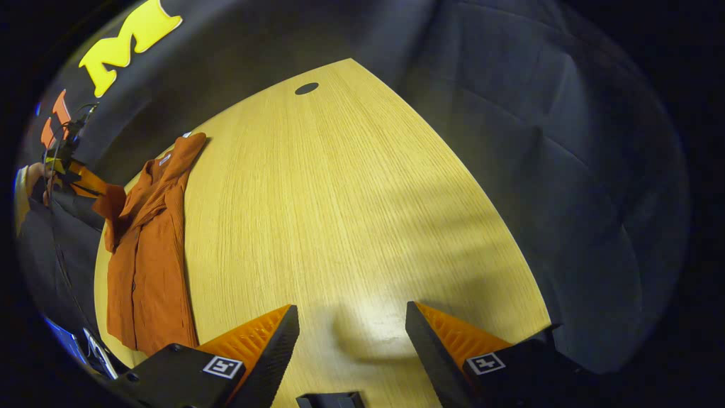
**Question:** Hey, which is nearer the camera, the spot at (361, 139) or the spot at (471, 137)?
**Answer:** spot at (361, 139)

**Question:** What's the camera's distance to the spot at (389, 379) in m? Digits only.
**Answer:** 0.136

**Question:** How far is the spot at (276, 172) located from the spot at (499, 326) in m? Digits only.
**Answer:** 0.335

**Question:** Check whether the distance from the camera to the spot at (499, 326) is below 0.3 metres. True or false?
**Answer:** True.

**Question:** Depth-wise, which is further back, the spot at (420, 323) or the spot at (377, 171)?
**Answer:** spot at (377, 171)

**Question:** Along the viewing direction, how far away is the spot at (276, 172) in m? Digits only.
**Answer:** 0.304

